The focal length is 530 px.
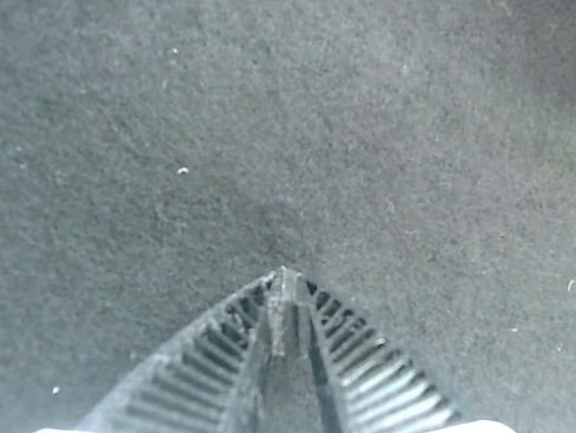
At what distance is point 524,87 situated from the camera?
13.7 cm

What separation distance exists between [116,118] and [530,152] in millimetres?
104

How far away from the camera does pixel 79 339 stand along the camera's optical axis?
125 millimetres

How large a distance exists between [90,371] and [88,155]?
0.161 feet

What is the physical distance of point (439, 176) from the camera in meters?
0.13

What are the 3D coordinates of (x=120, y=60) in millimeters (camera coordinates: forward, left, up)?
(128, 39, 37)

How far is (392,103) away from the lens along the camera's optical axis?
13.3 cm

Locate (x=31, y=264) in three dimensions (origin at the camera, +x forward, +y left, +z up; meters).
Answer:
(0.125, 0.058, -0.011)

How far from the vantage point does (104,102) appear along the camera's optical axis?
0.417ft

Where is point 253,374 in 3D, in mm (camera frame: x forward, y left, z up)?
(95, 6, -27)

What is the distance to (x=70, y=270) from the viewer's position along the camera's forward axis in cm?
12.6

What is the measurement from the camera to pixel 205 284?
0.13m

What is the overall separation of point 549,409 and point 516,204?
0.05m

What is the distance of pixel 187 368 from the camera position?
0.09 m

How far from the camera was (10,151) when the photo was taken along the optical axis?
0.12 metres

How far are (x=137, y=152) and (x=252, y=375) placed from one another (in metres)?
0.06

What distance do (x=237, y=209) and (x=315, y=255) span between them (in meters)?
0.02

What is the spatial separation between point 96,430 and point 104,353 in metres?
0.04
